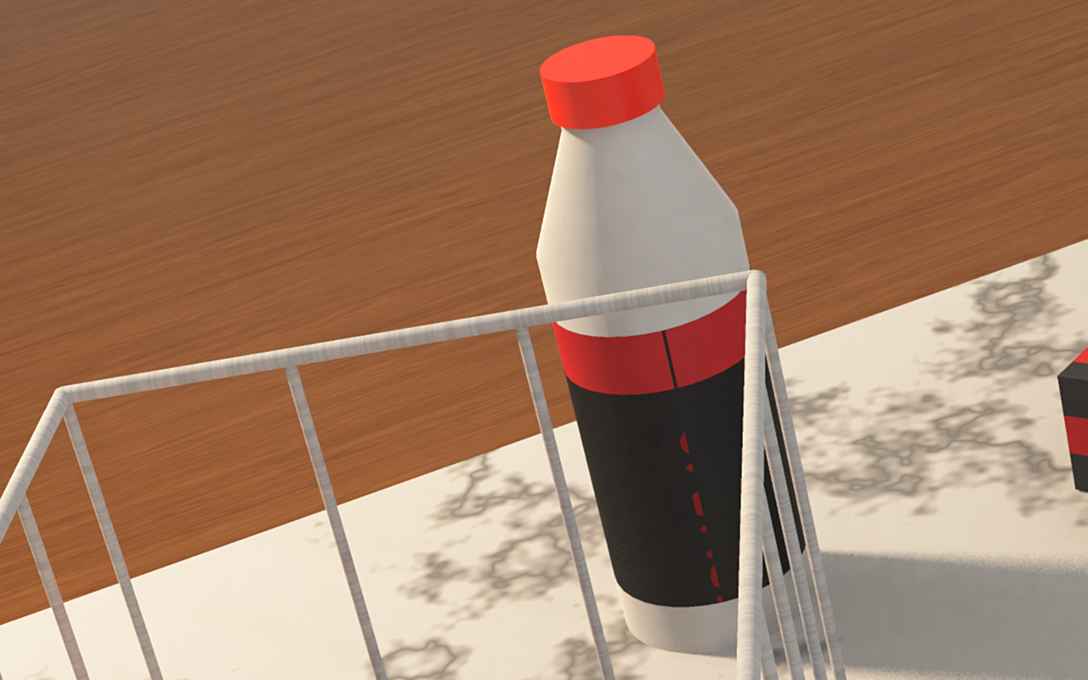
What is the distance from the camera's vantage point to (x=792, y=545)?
650 millimetres

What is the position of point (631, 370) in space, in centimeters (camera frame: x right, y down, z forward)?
(2.3, 0.8, 72.3)

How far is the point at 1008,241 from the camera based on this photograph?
247.9 centimetres

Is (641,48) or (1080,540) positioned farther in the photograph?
(1080,540)

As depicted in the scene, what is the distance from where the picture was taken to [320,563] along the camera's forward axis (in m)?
0.853

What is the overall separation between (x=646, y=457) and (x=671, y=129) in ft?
0.284

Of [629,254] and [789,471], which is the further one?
[789,471]

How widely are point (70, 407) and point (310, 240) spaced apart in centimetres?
214.6

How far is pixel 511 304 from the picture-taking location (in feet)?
8.511

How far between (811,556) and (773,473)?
7.0cm

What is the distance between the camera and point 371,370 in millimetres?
2533

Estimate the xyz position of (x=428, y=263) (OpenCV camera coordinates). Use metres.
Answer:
(-0.112, -0.075, 2.725)

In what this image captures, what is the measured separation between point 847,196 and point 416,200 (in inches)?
18.88

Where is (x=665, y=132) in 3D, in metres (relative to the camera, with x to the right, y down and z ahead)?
(0.031, -0.053, 0.716)

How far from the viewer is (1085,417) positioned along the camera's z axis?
777mm

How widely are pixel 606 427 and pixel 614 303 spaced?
6.7 centimetres

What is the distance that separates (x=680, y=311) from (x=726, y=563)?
0.075m

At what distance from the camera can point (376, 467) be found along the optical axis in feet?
7.732

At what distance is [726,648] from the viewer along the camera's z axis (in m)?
0.758

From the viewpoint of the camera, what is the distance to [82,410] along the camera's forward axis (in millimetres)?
2596
